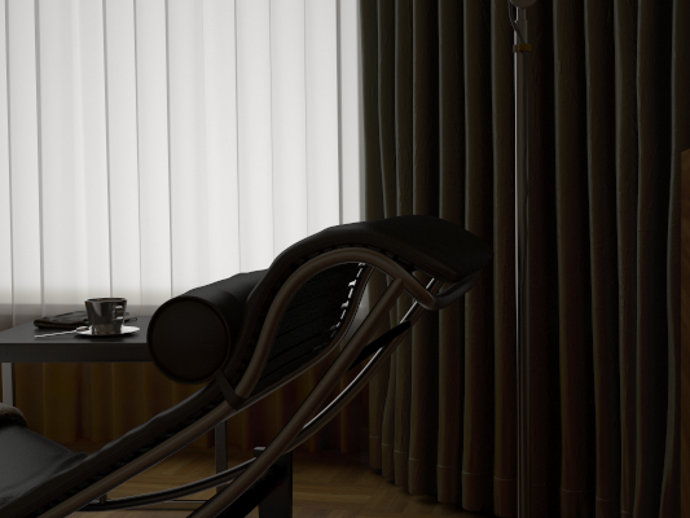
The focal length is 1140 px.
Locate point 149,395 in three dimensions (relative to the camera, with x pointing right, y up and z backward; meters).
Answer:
(-0.62, -0.43, -3.61)

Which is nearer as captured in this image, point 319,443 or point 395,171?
point 395,171

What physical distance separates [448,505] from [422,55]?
119cm

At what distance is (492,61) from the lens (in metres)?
2.81

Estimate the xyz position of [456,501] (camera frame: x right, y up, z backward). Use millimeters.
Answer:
(290, -633, -2990)

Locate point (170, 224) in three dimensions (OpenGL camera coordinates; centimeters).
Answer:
(-54, 11, -355)

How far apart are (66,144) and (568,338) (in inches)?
69.8

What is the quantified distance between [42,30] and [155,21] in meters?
0.37

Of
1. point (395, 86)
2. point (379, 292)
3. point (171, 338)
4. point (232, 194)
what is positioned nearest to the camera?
point (171, 338)

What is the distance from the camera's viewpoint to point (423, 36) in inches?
119

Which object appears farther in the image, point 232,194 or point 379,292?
point 232,194

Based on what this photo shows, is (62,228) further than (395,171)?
Yes

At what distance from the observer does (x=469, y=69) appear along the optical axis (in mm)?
2862

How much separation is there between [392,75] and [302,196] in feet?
1.69

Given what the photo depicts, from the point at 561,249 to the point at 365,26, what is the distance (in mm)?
968

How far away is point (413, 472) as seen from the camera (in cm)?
307

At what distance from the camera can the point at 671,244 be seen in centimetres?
233

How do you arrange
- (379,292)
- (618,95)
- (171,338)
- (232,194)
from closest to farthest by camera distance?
(171,338) → (618,95) → (379,292) → (232,194)

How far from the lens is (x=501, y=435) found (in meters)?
2.85

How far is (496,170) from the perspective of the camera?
282cm

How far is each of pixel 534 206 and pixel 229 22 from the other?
1256 millimetres

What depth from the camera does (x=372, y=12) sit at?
3260mm

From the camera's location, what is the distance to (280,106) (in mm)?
3456
